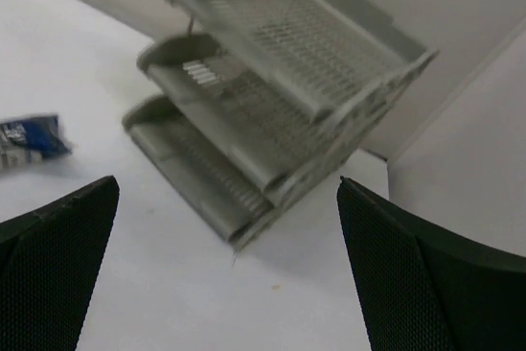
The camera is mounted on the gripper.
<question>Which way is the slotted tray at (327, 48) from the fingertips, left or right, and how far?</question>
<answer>right by 11.0 cm</answer>
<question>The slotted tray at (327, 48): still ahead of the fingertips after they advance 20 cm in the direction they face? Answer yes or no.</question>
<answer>yes</answer>
